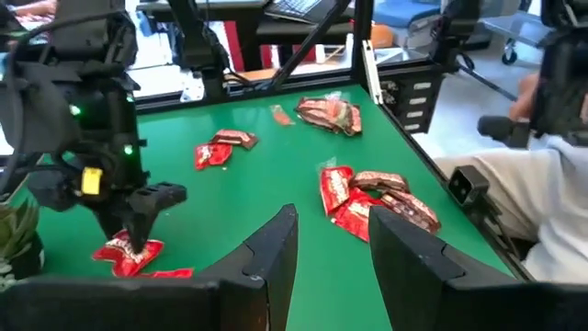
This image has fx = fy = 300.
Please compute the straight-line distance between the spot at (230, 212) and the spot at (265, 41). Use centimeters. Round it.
73 centimeters
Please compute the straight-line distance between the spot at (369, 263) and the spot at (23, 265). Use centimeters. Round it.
42 centimeters
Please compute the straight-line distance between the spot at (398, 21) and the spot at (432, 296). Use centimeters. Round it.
271 centimeters
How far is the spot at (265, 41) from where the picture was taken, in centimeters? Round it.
99 centimeters
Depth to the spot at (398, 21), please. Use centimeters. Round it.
236 centimeters
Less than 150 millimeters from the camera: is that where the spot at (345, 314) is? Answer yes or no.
No
